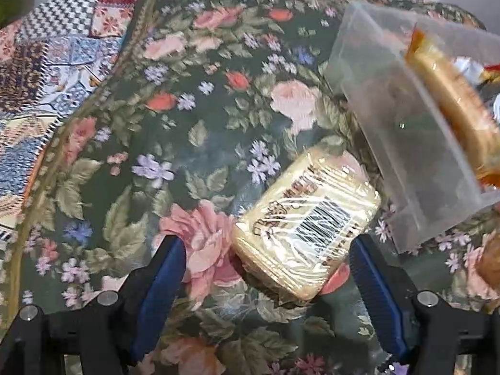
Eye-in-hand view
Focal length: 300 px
Hey, the place where the barcode at (320,227) is: how would the dark floral cloth at (216,92) have to move to get there, in the camera's left/right, up/down and forward/back? right by 6.7 centimeters, then down by 8.6 centimeters, then back by 7.3 centimeters
Is the barcode narrow enough to grasp if the fingers open to 3 centimeters? yes
